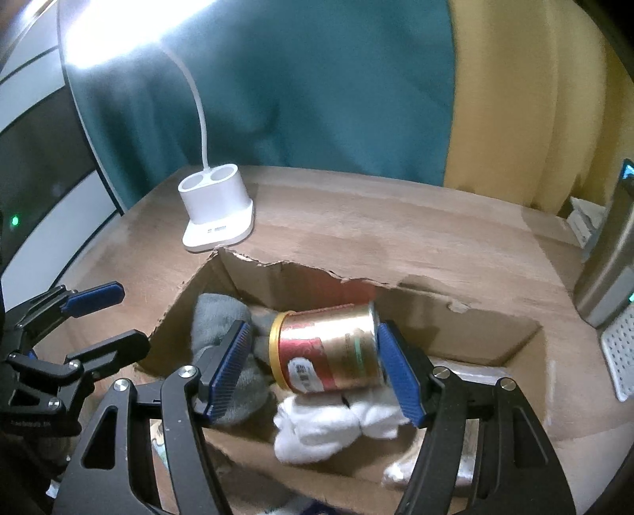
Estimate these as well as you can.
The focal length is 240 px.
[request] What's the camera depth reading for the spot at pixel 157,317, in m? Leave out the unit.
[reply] 0.230
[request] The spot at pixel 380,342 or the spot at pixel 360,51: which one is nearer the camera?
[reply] spot at pixel 380,342
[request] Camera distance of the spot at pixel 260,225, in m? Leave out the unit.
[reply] 0.321
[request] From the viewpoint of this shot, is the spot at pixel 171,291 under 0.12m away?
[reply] No
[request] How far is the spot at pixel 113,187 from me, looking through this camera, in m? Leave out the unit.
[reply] 0.410
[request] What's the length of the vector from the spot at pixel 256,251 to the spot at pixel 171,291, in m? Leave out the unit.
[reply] 0.117
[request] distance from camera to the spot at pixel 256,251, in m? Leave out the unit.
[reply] 0.285
